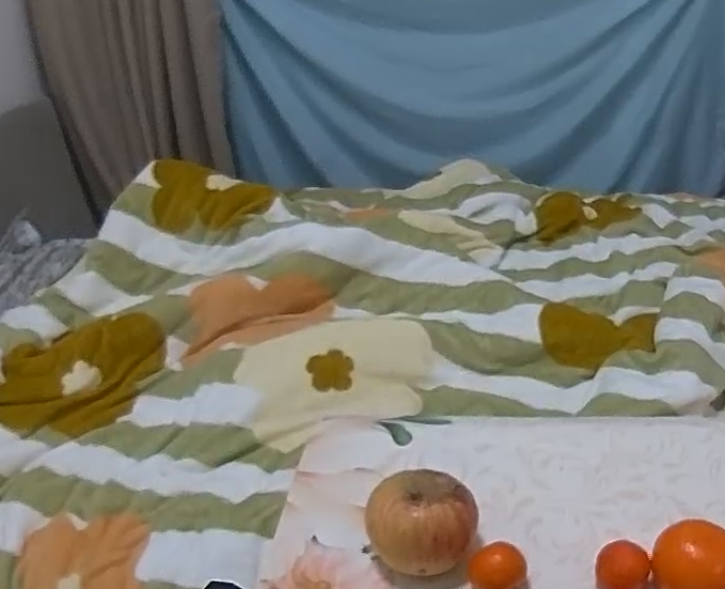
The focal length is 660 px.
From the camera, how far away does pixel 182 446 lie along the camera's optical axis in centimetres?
86.3

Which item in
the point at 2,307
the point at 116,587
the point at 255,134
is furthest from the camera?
the point at 255,134

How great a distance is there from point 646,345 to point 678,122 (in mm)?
969

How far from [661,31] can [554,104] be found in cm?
33.2

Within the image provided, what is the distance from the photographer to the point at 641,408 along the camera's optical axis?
2.273ft

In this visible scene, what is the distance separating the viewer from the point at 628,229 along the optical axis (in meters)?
1.181

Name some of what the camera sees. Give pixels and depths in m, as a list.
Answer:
- brownish apple (422, 521): 0.373 m
- striped floral quilt (384, 326): 0.944 m

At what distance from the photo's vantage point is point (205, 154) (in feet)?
5.330

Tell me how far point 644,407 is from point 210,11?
50.82 inches

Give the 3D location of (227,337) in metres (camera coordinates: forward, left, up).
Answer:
(1.024, 0.213, -0.061)

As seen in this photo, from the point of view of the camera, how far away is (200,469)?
817 millimetres

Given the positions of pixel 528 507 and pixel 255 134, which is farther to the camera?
pixel 255 134

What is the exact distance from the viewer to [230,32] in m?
1.620

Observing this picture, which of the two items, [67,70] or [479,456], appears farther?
[67,70]

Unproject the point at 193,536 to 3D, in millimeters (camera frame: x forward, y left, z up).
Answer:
(710, 206, -264)

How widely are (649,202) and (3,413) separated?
4.111 feet

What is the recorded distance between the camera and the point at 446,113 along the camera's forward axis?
1638 millimetres

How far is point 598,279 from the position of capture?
1072 mm
